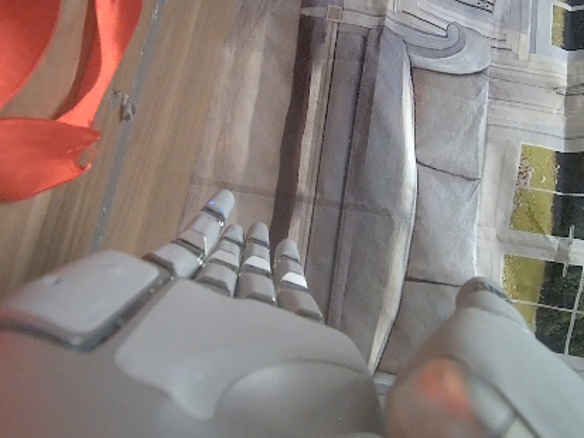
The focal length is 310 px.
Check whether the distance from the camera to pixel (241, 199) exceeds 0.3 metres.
Yes.

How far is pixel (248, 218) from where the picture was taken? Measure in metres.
Roughly 0.532 metres.

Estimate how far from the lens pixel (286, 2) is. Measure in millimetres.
Roughly 567 millimetres.

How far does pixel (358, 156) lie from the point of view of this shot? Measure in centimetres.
Roughly 53.8 centimetres.

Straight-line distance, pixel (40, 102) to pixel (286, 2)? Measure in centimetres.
Roughly 51.6 centimetres.

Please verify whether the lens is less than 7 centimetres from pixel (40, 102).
No.

